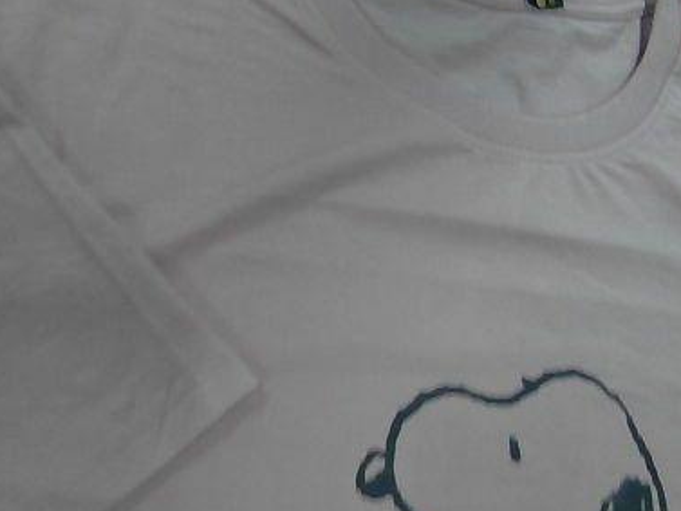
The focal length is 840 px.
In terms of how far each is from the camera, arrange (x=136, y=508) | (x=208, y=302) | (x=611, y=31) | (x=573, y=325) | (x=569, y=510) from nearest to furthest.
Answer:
(x=136, y=508)
(x=208, y=302)
(x=569, y=510)
(x=573, y=325)
(x=611, y=31)

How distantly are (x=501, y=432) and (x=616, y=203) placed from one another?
114mm

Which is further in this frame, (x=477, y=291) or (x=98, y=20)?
(x=477, y=291)

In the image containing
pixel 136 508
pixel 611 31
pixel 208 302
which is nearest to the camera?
pixel 136 508

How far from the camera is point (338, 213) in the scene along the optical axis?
0.30 metres

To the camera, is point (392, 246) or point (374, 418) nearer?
point (374, 418)

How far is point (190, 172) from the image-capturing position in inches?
11.11

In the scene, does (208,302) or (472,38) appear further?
(472,38)

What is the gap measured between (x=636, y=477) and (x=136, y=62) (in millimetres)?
236

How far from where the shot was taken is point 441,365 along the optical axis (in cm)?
29.9

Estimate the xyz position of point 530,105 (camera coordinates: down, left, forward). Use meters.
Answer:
(-0.062, -0.078, 0.348)

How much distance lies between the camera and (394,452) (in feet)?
0.93

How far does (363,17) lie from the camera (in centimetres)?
32.8

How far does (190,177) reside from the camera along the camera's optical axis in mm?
282

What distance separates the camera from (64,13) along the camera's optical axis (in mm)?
280

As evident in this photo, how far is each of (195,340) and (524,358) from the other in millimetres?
124

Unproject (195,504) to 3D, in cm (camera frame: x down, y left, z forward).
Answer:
(7.5, 4.4, 25.3)

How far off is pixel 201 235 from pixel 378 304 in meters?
0.07

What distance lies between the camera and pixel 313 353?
28.1 cm

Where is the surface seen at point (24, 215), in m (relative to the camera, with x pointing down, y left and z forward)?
(-0.012, 0.097, 0.257)

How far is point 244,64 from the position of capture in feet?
0.99

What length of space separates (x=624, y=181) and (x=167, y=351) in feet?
0.68

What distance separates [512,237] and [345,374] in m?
0.09
